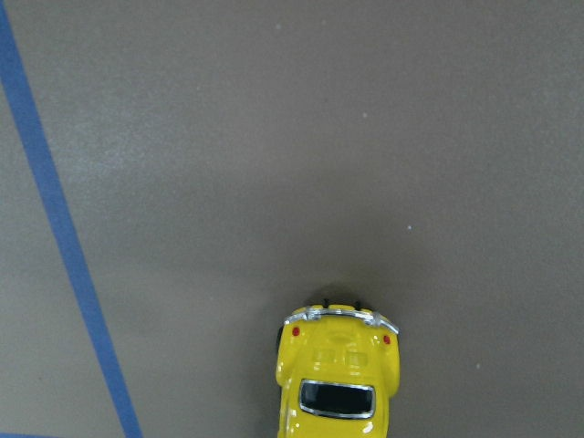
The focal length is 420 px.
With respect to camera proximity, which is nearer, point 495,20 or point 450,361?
point 495,20

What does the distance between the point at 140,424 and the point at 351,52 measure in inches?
8.56

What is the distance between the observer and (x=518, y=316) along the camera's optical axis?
0.534 feet

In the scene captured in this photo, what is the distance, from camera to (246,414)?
213 millimetres

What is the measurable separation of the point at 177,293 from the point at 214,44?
4.12 inches

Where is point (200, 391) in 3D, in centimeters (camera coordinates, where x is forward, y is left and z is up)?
(21.0, 4.6, -8.7)

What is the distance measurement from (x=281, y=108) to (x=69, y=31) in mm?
75

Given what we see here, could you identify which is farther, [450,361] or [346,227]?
[450,361]

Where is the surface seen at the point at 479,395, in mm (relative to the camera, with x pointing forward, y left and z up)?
(184, -82, -78)

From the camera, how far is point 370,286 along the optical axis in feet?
0.55

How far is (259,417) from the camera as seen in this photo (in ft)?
0.70

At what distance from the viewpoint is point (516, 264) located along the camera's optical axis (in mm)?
153

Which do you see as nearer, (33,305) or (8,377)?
(33,305)

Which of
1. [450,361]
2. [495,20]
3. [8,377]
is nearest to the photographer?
[495,20]

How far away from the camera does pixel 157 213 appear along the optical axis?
0.548ft

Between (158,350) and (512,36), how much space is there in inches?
7.51

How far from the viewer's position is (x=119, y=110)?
0.492 feet

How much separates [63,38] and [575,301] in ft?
0.67

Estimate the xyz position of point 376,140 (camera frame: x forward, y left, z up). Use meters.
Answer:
(0.141, -0.028, 0.026)

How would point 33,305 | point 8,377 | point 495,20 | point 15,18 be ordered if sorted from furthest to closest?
1. point 8,377
2. point 33,305
3. point 15,18
4. point 495,20

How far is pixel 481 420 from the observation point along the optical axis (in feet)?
0.62

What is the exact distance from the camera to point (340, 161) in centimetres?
14.6
